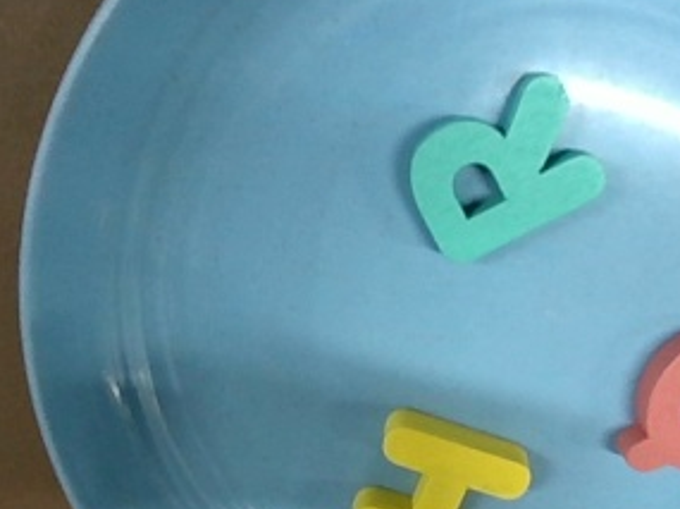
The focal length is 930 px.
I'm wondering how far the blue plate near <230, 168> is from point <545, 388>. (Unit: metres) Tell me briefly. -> A straight line from point <545, 388> to the blue plate near <230, 168> would be 0.077 m long.
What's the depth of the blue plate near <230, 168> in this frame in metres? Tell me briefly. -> Measured from the camera, the blue plate near <230, 168> is 0.177 m away.
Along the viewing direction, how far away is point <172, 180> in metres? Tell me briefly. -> Point <172, 180> lies at roughly 0.174 m from the camera.
